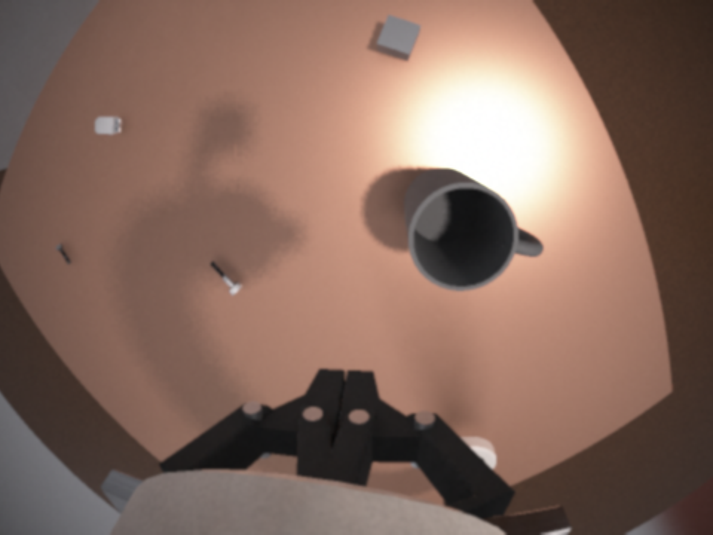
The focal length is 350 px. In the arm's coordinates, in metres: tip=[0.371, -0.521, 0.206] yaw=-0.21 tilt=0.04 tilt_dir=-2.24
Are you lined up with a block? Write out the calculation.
Block: pixel (398, 37)
Spot straight below the gripper: (377, 214)
Error right in the image ≈ 0.013 m
Error up in the image ≈ 0.146 m
Image right, in the arm's axes = (cos(yaw), sin(yaw)) = (cos(-0.21), sin(-0.21)) = (0.978, -0.208)
Image up, in the arm's axes = (-sin(yaw), cos(yaw)) = (0.208, 0.978)
Move = error right * image right + error up * image up = 0.013 * (0.978, -0.208) + 0.146 * (0.208, 0.978) = (0.043, 0.140) m
New position = tip + move = (0.371, -0.521) + (0.043, 0.140) = (0.414, -0.381) m
Distance to move = sqrt(0.043^2 + 0.140^2) = 0.146 m
Lined up (within 0.02 m)? 0.146 >= 0.02, so no
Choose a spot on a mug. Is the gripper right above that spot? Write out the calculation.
Mug: pixel (462, 231)
Spot straight below the gripper: (377, 214)
Error right in the image ≈ 0.074 m
Error up in the image ≈ -0.010 m
Image right, in the arm's axes = (cos(yaw), sin(yaw)) = (cos(-0.21), sin(-0.21)) = (0.978, -0.208)
Image up, in the arm's axes = (-sin(yaw), cos(yaw)) = (0.208, 0.978)
Move = error right * image right + error up * image up = 0.074 * (0.978, -0.208) + (-0.010) * (0.208, 0.978) = (0.070, -0.025) m
New position = tip + move = (0.371, -0.521) + (0.070, -0.025) = (0.441, -0.546) m
Distance to move = sqrt(0.070^2 + (-0.025)^2) = 0.074 m
Lined up (within 0.02 m)? 0.074 >= 0.02, so no
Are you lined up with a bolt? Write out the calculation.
Bolt: pixel (226, 280)
Spot straight below the gripper: (377, 214)
Error right in the image ≈ -0.146 m
Error up in the image ≈ -0.064 m
Image right, in the arm's axes = (cos(yaw), sin(yaw)) = (cos(-0.21), sin(-0.21)) = (0.978, -0.208)
Image up, in the arm's axes = (-sin(yaw), cos(yaw)) = (0.208, 0.978)
Move = error right * image right + error up * image up = -0.146 * (0.978, -0.208) + (-0.064) * (0.208, 0.978) = (-0.156, -0.032) m
New position = tip + move = (0.371, -0.521) + (-0.156, -0.032) = (0.215, -0.553) m
Distance to move = sqrt((-0.156)^2 + (-0.032)^2) = 0.159 m
Lined up (within 0.02 m)? 0.159 >= 0.02, so no
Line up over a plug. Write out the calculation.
Plug: pixel (107, 125)
Spot straight below the gripper: (377, 214)
Error right in the image ≈ -0.281 m
Error up in the image ≈ 0.101 m
Image right, in the arm's axes = (cos(yaw), sin(yaw)) = (cos(-0.21), sin(-0.21)) = (0.978, -0.208)
Image up, in the arm's axes = (-sin(yaw), cos(yaw)) = (0.208, 0.978)
Move = error right * image right + error up * image up = -0.281 * (0.978, -0.208) + 0.101 * (0.208, 0.978) = (-0.254, 0.157) m
New position = tip + move = (0.371, -0.521) + (-0.254, 0.157) = (0.117, -0.364) m
Distance to move = sqrt((-0.254)^2 + 0.157^2) = 0.299 m
Already lined up (within 0.02 m)? 0.299 >= 0.02, so no
